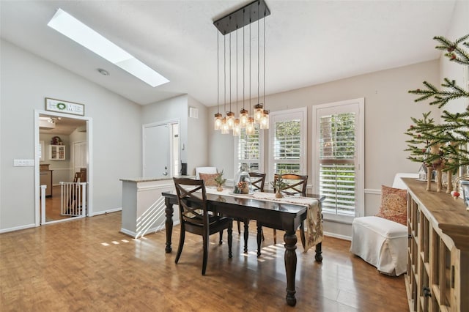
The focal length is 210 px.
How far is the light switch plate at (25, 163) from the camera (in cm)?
388.5
